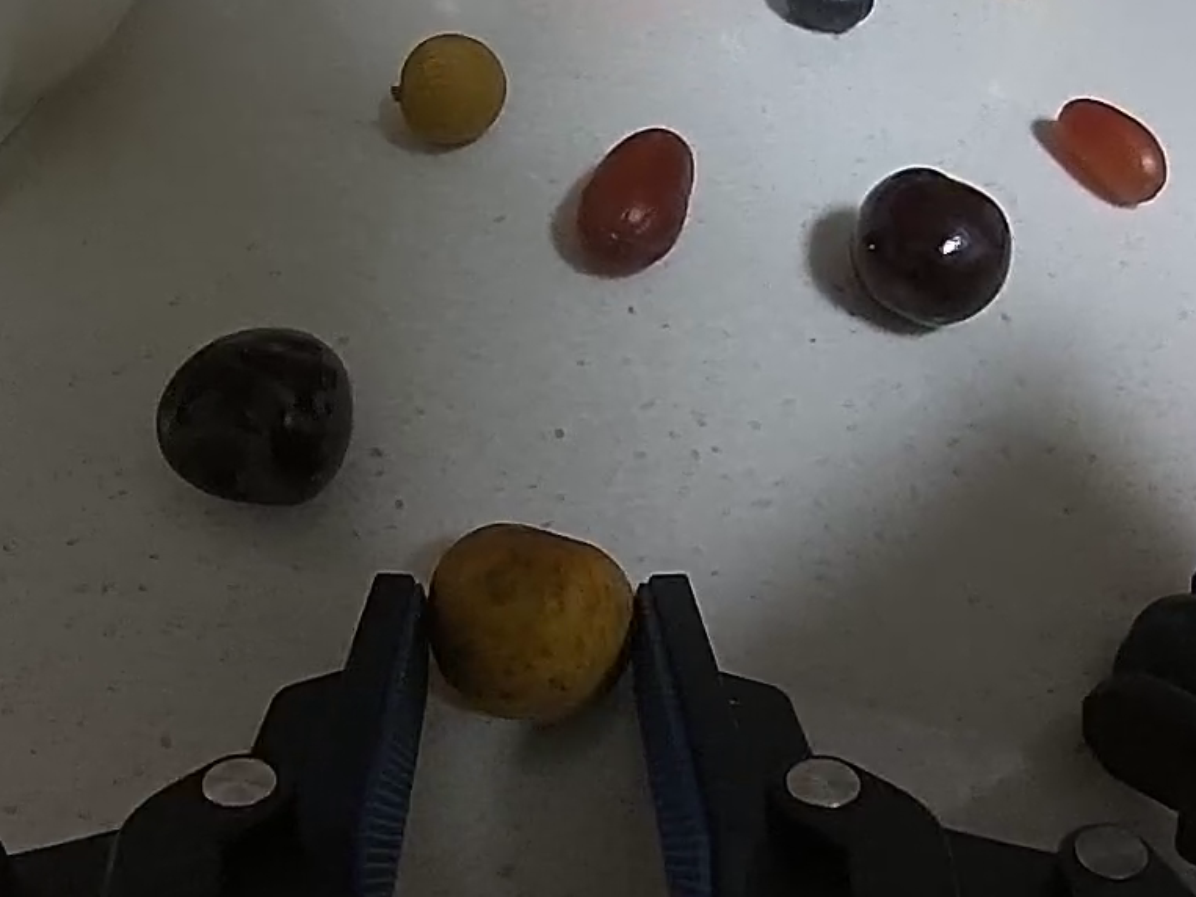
If the robot clears objects from right to left in the image, which does it pick first, the small brown fruit located at [455, 88] or the dark plum? Answer in JSON.
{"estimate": "the dark plum"}
With x increasing rightward in the image, would sorting the list [the dark plum, the small brown fruit located at [455, 88]] by ascending x leave it unchanged? Answer in JSON.
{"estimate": "no"}
Treating the image as a 2D array with row 0 at the bottom, is the yellow-brown round fruit located at [530, 626] in a higher-numbered row than the dark plum? Answer in JSON.
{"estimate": "no"}
